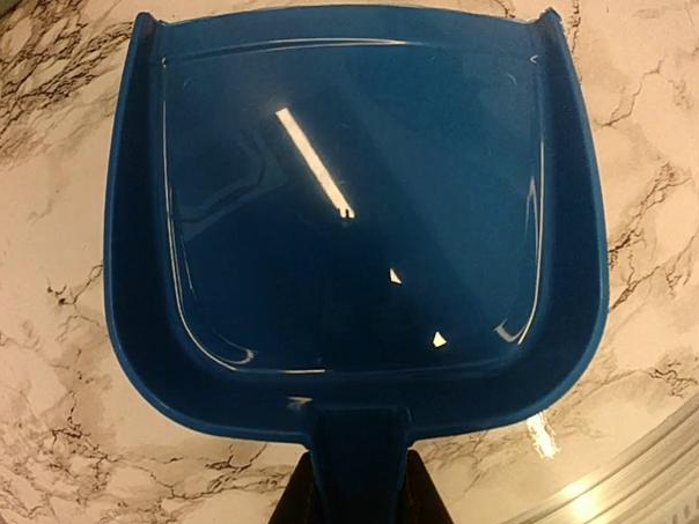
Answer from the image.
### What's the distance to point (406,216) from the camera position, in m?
It's roughly 0.095m from the lens.

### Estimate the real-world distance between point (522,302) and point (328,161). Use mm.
Around 61mm.

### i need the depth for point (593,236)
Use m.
The depth is 0.080m.

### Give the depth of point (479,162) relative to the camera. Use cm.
It's roughly 9.4cm from the lens.

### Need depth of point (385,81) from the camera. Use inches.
The camera is 3.8in from point (385,81).

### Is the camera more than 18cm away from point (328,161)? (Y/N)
N.

